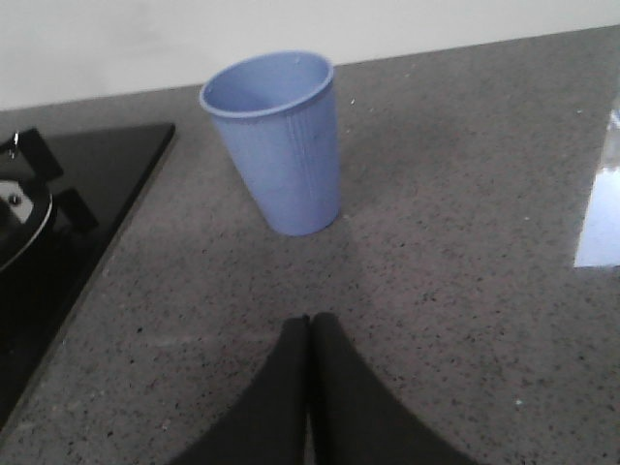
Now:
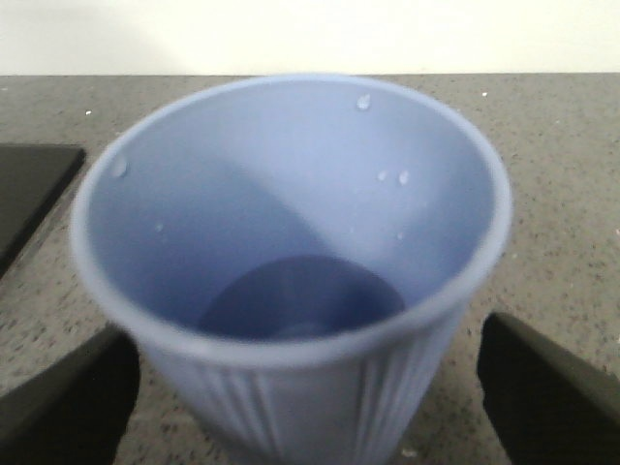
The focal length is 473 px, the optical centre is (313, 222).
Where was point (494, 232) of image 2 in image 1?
[322, 85]
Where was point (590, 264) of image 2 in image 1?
[450, 142]
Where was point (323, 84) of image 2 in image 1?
[281, 56]
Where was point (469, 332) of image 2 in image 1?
[379, 177]
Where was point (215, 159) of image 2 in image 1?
[242, 90]
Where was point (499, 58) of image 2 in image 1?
[422, 41]
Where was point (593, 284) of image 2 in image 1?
[448, 150]
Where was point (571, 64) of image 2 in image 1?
[470, 38]
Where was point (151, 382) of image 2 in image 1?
[225, 212]
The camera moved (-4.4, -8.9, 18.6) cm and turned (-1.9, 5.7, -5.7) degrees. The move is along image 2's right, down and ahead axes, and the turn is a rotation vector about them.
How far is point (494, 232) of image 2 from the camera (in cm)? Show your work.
In image 1: (322, 85)
Lens distortion: small
Corrected for the turn = (322, 85) rotated by (1.9, -5.7, 5.7) degrees = (289, 67)
Parallax in x = 289 - 494 = -205 px
Pixels from centre = 289 - 313 = -24 px
Depth = (focal length * move right - pixels from centre * move ahead) / parallax = (473 * (-4.4) - (-24) * 18.6) / (-205) = (-2081.2 - (-446.4)) / (-205) = -1634.8 / (-205) = 8.0 cm
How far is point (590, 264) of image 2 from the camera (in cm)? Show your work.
In image 1: (450, 142)
Lens distortion: small
Corrected for the turn = (450, 142) rotated by (1.9, -5.7, 5.7) degrees = (409, 139)
Parallax in x = 409 - 590 = -181 px
Pixels from centre = 409 - 313 = 96 px
Depth = (focal length * move right - pixels from centre * move ahead) / parallax = (473 * (-4.4) - 96 * 18.6) / (-181) = (-2081.2 - 1785.6) / (-181) = -3866.8 / (-181) = 21.4 cm
